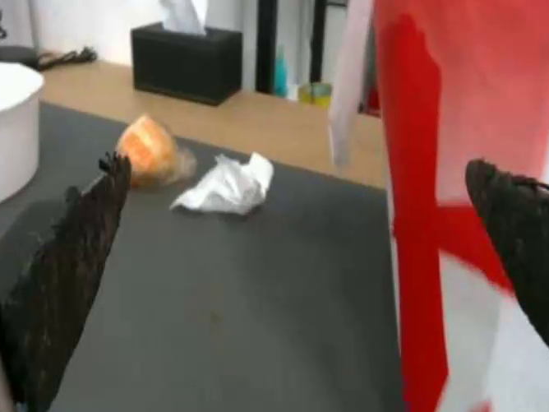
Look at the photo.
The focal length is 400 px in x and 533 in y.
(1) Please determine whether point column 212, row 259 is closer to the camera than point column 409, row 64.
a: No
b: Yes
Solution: a: No
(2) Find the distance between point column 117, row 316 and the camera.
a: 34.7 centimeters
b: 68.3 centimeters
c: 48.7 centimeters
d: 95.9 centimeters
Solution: a: 34.7 centimeters
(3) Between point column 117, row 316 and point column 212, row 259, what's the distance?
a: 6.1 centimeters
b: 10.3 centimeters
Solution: b: 10.3 centimeters
